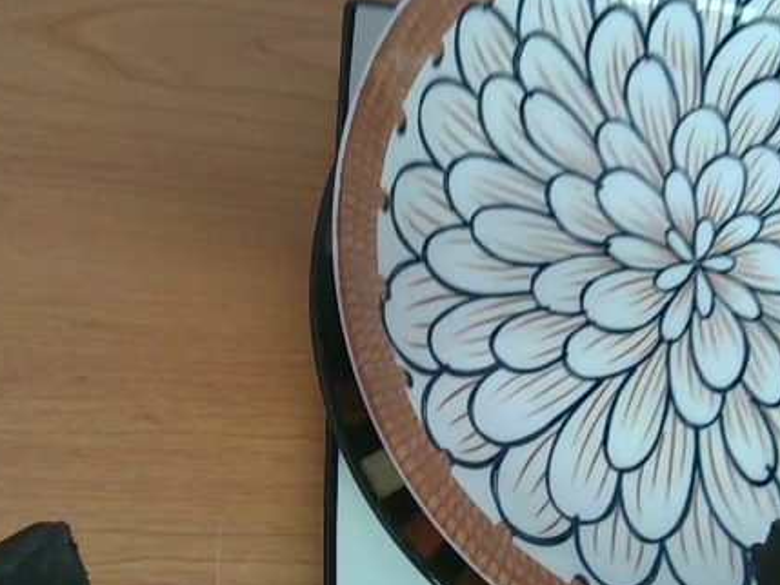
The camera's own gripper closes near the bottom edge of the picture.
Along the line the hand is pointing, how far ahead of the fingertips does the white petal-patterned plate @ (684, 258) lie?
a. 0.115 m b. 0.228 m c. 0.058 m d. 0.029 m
a

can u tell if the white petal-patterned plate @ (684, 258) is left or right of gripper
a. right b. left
a

